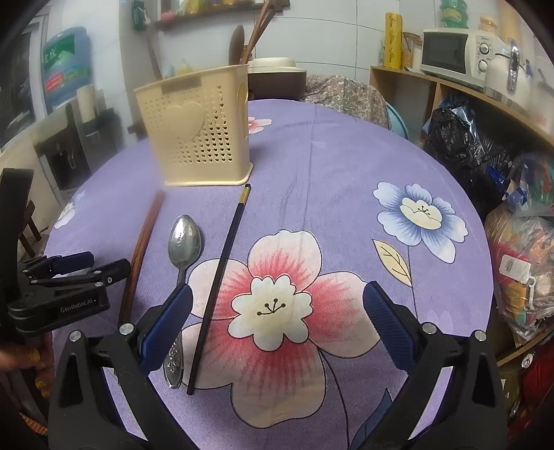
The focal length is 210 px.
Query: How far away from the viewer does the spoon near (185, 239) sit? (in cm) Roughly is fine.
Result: 19 cm.
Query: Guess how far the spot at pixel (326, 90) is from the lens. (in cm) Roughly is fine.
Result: 72 cm.
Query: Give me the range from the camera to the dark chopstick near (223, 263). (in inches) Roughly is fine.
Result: 7 in.
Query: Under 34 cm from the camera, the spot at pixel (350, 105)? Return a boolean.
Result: False
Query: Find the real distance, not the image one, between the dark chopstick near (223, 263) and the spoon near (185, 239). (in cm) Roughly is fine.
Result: 4 cm.
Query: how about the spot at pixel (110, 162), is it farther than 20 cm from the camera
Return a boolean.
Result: True
